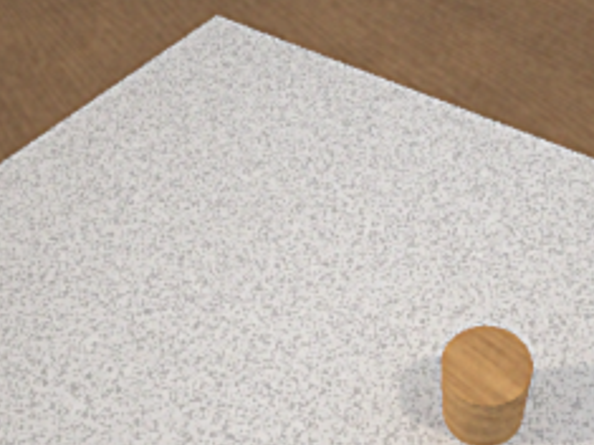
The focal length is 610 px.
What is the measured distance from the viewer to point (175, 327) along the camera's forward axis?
1.001 feet

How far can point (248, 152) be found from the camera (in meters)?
0.383

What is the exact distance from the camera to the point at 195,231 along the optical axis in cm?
34.7

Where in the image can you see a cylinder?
(486, 385)

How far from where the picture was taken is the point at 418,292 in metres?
0.290

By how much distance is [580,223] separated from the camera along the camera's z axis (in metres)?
0.298

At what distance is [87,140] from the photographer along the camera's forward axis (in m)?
0.418

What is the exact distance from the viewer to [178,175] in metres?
0.380
